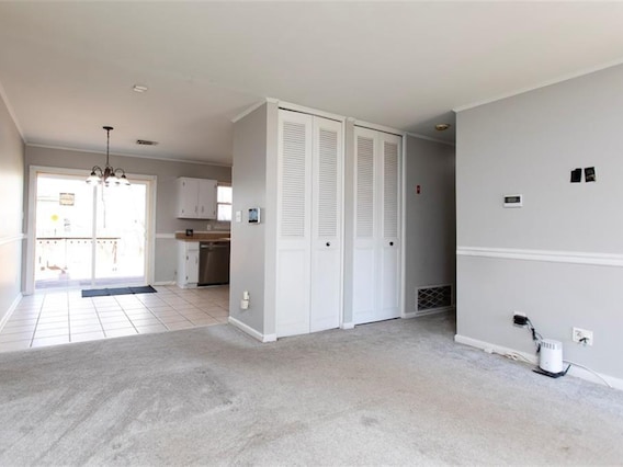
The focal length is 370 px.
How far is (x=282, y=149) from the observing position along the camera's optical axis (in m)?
3.69

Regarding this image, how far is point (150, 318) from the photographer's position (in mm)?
4347

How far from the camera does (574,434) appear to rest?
2066mm

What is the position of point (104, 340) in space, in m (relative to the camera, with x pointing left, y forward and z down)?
(1.98, 3.44, 1.02)

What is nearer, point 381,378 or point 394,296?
point 381,378

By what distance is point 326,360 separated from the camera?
122 inches

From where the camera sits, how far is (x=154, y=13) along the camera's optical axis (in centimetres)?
216

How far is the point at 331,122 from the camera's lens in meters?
4.03

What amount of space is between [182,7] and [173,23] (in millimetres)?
203

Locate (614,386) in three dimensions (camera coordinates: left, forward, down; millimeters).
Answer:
(-2153, 2715, 1089)

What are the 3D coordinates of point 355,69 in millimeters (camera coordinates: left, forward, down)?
(-348, 2926, -1294)

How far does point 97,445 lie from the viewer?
179 cm

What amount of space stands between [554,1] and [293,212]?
8.24ft

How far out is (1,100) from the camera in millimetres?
3476

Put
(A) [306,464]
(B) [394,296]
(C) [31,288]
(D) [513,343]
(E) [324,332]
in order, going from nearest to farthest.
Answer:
(A) [306,464], (D) [513,343], (E) [324,332], (B) [394,296], (C) [31,288]

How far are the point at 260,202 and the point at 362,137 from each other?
4.96ft

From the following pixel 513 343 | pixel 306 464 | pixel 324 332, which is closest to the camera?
pixel 306 464

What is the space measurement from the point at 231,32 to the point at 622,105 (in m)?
2.79

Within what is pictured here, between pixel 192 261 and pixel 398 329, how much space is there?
4.01 metres

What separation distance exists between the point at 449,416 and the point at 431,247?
300 cm

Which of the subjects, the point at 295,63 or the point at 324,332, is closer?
the point at 295,63

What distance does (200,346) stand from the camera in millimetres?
3344

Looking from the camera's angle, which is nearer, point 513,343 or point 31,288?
point 513,343
